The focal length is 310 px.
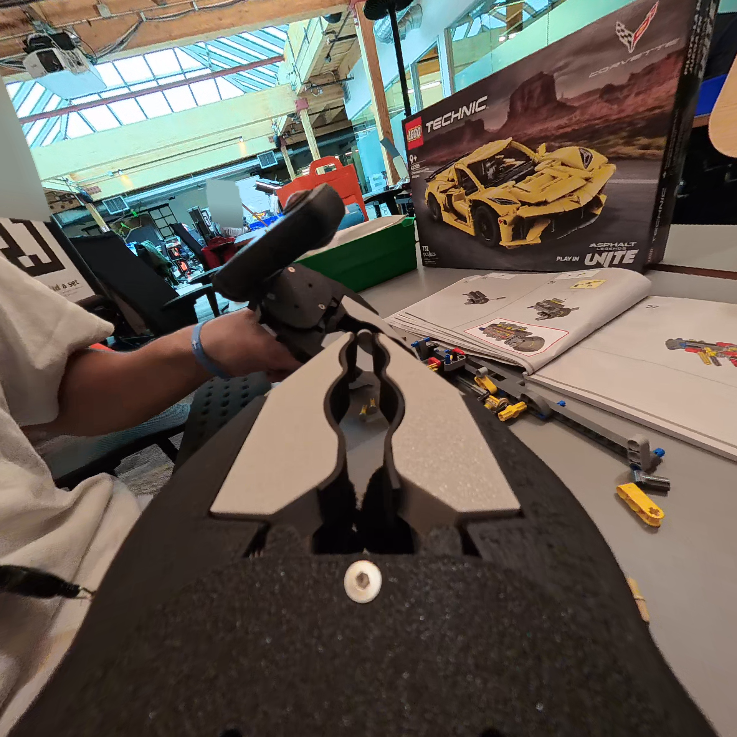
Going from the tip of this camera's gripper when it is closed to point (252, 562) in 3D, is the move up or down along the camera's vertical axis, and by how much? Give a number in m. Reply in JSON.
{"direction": "down", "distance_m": 0.048}

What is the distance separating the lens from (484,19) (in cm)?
426.4

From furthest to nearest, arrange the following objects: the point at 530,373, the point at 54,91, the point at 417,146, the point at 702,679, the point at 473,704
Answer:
the point at 54,91 → the point at 417,146 → the point at 530,373 → the point at 702,679 → the point at 473,704

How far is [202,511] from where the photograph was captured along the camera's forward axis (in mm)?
64

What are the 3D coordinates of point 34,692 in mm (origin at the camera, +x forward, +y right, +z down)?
(172, -186, 181)

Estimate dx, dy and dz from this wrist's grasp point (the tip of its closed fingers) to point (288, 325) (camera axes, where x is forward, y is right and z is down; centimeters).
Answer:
(8.4, -6.0, -1.8)

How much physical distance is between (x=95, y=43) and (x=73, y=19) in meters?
0.22

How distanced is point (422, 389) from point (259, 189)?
4200 mm

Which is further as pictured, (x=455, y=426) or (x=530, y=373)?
(x=530, y=373)

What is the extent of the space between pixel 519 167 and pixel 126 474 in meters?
1.96

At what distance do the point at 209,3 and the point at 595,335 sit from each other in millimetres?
5764

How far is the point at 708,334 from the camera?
26.2 centimetres

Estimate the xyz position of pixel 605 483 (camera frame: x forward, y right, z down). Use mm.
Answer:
(188, 144, 70)

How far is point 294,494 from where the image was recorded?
67 mm

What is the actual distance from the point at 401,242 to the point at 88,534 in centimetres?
62.6

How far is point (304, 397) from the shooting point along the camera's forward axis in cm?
9.4

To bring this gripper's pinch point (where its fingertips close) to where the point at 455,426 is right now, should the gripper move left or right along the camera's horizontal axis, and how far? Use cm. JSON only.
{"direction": "right", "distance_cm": 2.4}

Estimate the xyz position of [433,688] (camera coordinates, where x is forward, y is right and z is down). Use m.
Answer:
(0.039, 0.008, 0.041)

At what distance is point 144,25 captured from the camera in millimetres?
3566

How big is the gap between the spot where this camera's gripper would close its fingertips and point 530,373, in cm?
19.5

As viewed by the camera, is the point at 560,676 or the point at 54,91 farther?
the point at 54,91

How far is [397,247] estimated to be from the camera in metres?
0.64

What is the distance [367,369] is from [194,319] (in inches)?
48.08

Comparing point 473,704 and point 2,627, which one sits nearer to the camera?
point 473,704

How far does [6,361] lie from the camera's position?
0.28m

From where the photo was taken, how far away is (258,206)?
4.29m

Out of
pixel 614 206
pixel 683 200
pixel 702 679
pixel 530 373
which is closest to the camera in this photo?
pixel 702 679
